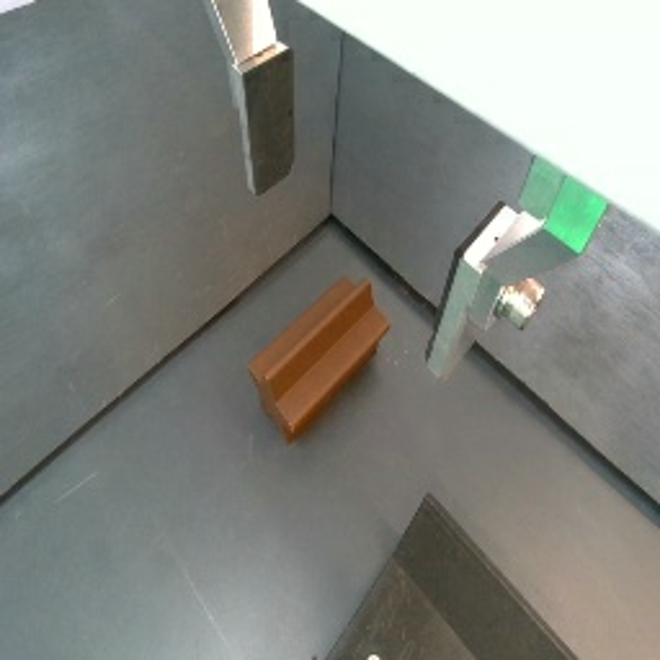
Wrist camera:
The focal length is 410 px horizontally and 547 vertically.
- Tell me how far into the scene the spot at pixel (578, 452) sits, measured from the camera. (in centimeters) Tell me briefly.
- The spot at pixel (578, 452) sits 30.2 cm from the camera.
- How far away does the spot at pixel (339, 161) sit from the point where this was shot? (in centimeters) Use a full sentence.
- The z-distance from the camera to the spot at pixel (339, 161) is 40.4 cm.
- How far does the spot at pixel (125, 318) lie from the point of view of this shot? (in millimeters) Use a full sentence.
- The spot at pixel (125, 318) is at a depth of 312 mm.
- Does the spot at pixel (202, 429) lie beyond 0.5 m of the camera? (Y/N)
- N
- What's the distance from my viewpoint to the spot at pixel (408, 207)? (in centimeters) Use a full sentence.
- The spot at pixel (408, 207) is at a depth of 36.6 cm.
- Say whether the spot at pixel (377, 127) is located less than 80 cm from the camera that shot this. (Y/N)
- Y
